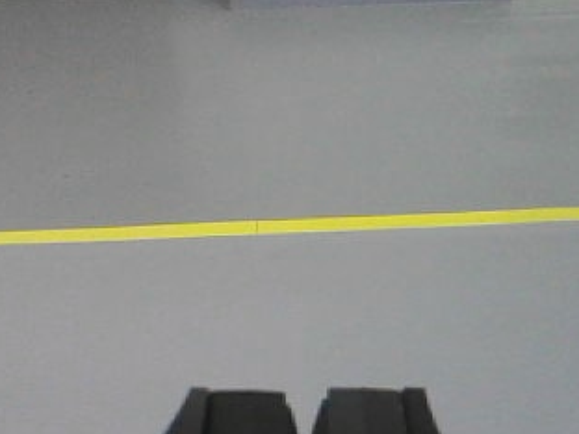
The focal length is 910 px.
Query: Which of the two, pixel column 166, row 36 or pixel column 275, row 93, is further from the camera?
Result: pixel column 166, row 36
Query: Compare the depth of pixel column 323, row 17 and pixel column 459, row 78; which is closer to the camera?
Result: pixel column 459, row 78
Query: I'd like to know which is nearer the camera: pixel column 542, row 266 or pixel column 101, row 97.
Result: pixel column 542, row 266
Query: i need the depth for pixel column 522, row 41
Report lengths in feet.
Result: 9.0
